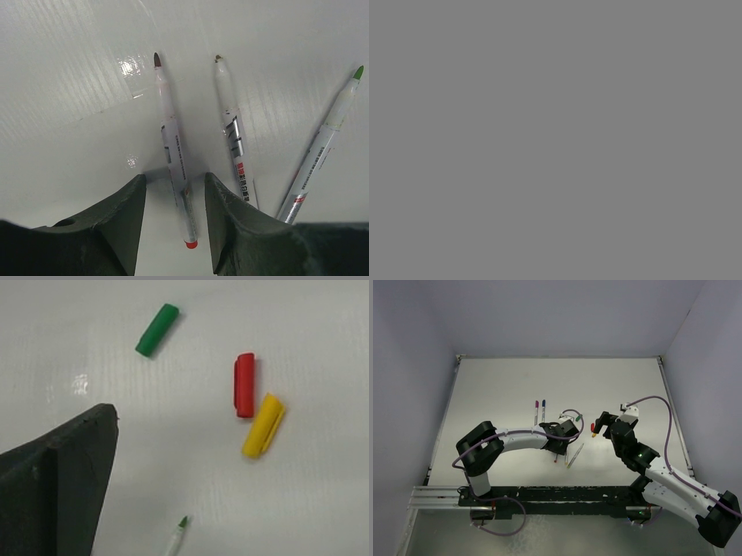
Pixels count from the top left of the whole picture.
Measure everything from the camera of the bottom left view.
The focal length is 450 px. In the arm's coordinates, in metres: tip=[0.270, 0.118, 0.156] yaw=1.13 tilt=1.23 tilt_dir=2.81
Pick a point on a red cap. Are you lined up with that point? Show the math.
Red cap: at (244, 385)
Spot straight below the gripper: (313, 461)
Offset right in the image ≈ -0.042 m
Offset up in the image ≈ 0.049 m
Image right, in the arm's axes = (cos(yaw), sin(yaw)) = (cos(1.13), sin(1.13)) = (0.427, 0.904)
Image up, in the arm's axes = (-sin(yaw), cos(yaw)) = (-0.904, 0.427)
Move = offset right × image right + offset up × image up = -0.042 × (0.427, 0.904) + 0.049 × (-0.904, 0.427) = (-0.062, -0.017) m
Target = tip + move = (0.270, 0.118) + (-0.062, -0.017) = (0.208, 0.101) m
Distance to move = √((-0.062)² + (-0.017)²) = 0.064 m
Lined up (within 0.02 m)? 0.064 ≥ 0.02, so no
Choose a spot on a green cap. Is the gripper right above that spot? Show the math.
Green cap: at (157, 330)
Spot straight below the gripper: (313, 461)
Offset right in the image ≈ -0.105 m
Offset up in the image ≈ 0.094 m
Image right, in the arm's axes = (cos(yaw), sin(yaw)) = (cos(1.13), sin(1.13)) = (0.427, 0.904)
Image up, in the arm's axes = (-sin(yaw), cos(yaw)) = (-0.904, 0.427)
Move = offset right × image right + offset up × image up = -0.105 × (0.427, 0.904) + 0.094 × (-0.904, 0.427) = (-0.130, -0.055) m
Target = tip + move = (0.270, 0.118) + (-0.130, -0.055) = (0.140, 0.063) m
Distance to move = √((-0.130)² + (-0.055)²) = 0.141 m
Lined up (within 0.02 m)? 0.141 ≥ 0.02, so no
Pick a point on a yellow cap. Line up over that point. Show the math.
Yellow cap: at (263, 426)
Spot straight below the gripper: (313, 461)
Offset right in the image ≈ -0.029 m
Offset up in the image ≈ 0.022 m
Image right, in the arm's axes = (cos(yaw), sin(yaw)) = (cos(1.13), sin(1.13)) = (0.427, 0.904)
Image up, in the arm's axes = (-sin(yaw), cos(yaw)) = (-0.904, 0.427)
Move = offset right × image right + offset up × image up = -0.029 × (0.427, 0.904) + 0.022 × (-0.904, 0.427) = (-0.032, -0.017) m
Target = tip + move = (0.270, 0.118) + (-0.032, -0.017) = (0.238, 0.101) m
Distance to move = √((-0.032)² + (-0.017)²) = 0.036 m
Lined up before the move (within 0.02 m)? 0.036 ≥ 0.02, so no
